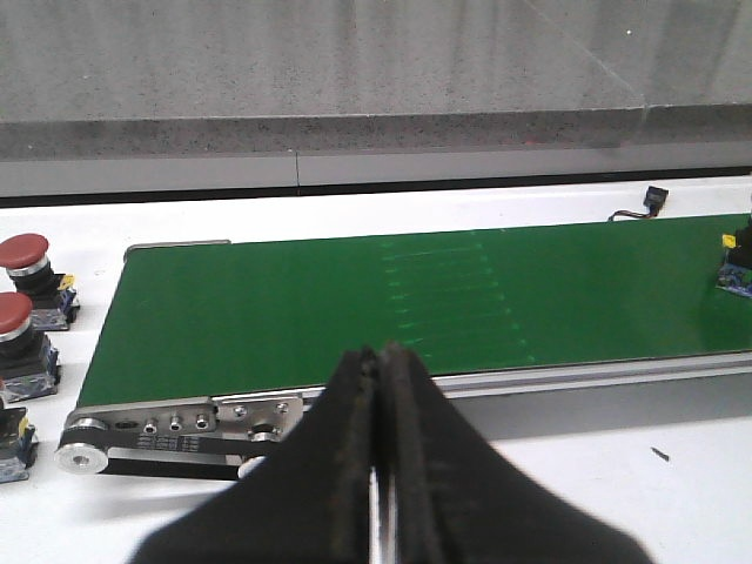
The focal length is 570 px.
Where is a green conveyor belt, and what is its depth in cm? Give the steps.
Position in the image: (209, 320)
Edges: (104, 328), (713, 277)
Size in pixels = √((713 - 104)² + (328 - 277)²) = 611 px
True size ≈ 43.0 cm
Depth = focal length × true size / size in pixels = 570 × 43.0 / 611 = 40.1 cm
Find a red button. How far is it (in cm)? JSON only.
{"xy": [25, 249], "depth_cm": 42.8}
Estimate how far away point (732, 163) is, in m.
0.694
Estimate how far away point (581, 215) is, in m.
0.619
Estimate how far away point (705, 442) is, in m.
0.400
